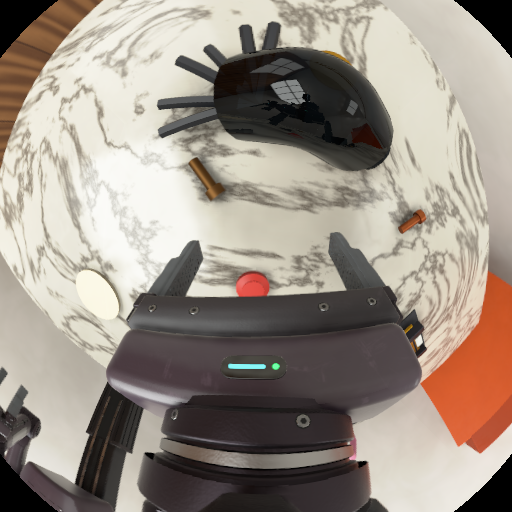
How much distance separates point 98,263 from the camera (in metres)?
0.210

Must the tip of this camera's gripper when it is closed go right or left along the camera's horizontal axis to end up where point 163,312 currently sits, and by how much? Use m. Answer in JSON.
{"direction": "left", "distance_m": 0.046}

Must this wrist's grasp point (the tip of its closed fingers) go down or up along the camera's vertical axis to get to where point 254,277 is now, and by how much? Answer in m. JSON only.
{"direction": "down", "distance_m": 0.033}

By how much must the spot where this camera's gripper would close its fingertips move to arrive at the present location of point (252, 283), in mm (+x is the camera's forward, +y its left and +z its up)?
(56, 11, -40)

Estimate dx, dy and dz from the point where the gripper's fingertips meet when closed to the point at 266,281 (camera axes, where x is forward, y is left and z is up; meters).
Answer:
(0.063, -0.005, -0.038)

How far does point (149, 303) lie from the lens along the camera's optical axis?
7.8 centimetres

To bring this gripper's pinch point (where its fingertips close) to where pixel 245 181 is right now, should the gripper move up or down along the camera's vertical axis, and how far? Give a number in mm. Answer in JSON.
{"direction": "up", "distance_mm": 68}

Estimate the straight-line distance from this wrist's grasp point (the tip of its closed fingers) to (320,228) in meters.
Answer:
0.088

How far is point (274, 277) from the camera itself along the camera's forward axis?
0.770 ft

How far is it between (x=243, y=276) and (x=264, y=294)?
0.035 metres

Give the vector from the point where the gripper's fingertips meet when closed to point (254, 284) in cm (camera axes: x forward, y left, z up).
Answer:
(5.7, 0.9, -4.1)

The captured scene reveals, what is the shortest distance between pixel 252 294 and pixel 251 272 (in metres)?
0.026

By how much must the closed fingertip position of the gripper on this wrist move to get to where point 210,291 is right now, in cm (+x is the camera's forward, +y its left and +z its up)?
(7.3, 6.4, -5.3)

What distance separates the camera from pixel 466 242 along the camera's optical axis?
0.800 ft

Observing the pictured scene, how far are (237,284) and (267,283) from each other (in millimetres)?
35

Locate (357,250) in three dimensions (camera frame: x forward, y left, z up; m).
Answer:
(0.124, -0.071, 0.004)

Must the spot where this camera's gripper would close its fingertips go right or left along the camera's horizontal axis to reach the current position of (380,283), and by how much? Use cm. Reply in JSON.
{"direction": "right", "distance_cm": 6.2}

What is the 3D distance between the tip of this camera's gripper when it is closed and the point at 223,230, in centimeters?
6.4

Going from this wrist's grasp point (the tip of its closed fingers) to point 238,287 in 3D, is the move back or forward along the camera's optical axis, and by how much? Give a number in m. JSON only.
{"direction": "forward", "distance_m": 0.062}

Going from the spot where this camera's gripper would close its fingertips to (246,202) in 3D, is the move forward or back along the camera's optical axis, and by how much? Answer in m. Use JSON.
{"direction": "forward", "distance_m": 0.035}
